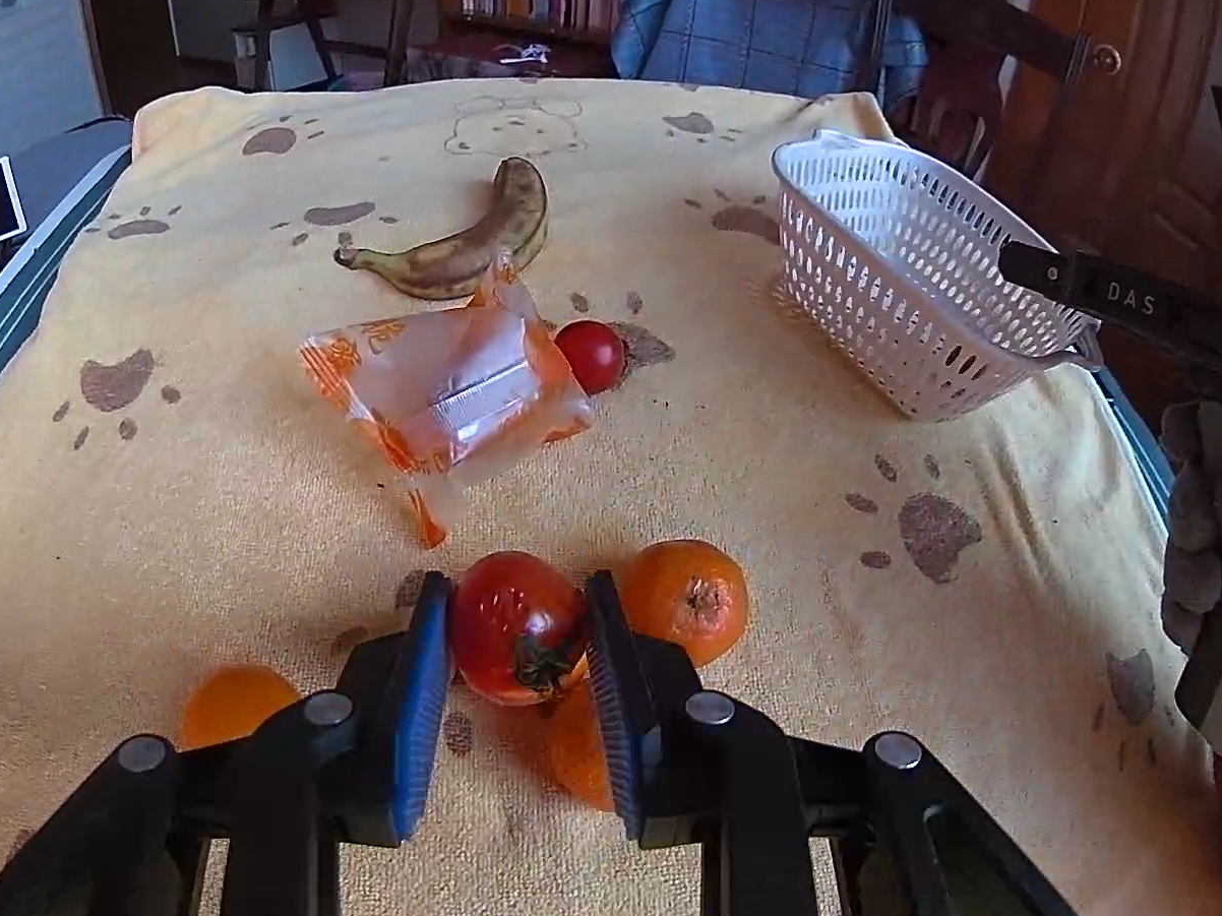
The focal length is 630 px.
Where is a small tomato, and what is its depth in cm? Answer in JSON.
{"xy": [591, 357], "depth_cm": 24.2}
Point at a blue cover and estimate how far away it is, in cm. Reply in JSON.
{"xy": [769, 4], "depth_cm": 93.9}
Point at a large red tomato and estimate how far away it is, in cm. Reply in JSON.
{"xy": [514, 624], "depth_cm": 11.2}
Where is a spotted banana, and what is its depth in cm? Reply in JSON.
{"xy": [469, 233], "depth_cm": 28.9}
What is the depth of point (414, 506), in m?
0.204
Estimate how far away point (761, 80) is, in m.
1.042
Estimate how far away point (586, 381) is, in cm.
24.5
